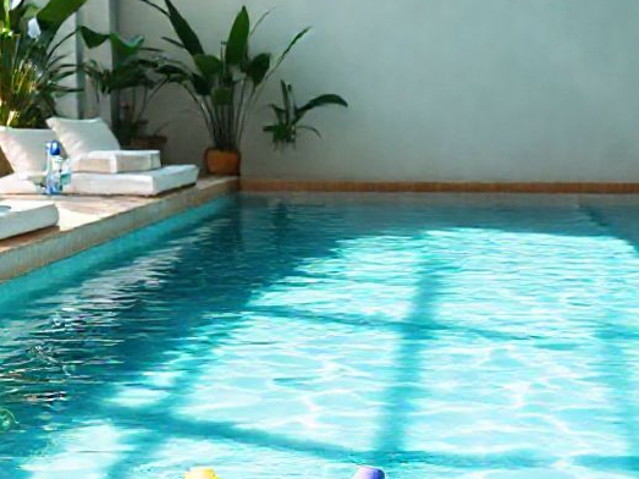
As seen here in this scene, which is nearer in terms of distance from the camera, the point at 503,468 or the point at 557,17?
the point at 503,468

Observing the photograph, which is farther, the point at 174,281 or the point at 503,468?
the point at 174,281

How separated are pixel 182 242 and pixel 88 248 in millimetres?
1143

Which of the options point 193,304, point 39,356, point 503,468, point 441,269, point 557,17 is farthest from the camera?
point 557,17

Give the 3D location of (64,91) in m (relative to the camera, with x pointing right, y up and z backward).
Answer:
(-2.50, 1.45, -14.73)

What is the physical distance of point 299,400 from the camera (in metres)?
5.89

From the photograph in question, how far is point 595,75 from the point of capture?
1722 cm

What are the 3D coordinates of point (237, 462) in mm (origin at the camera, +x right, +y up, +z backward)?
(-270, -736, -4926)

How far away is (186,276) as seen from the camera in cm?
965

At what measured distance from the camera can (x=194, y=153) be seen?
1757 centimetres

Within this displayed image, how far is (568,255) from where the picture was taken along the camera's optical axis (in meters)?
10.9

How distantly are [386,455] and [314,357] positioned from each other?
1.78m

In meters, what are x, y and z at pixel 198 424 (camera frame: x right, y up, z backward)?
(-0.44, -0.68, -5.47)

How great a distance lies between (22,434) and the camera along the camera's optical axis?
5296 millimetres

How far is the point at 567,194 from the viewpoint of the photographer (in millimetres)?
17067

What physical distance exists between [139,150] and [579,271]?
607cm

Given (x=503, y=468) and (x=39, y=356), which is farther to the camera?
(x=39, y=356)

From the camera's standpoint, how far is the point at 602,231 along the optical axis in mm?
12702

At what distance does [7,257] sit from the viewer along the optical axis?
8915 millimetres

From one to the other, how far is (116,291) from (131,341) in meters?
1.78

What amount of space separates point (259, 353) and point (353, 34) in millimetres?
10861

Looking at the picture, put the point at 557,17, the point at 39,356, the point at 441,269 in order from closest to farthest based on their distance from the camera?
the point at 39,356 → the point at 441,269 → the point at 557,17

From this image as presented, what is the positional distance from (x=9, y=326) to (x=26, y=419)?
7.23 feet
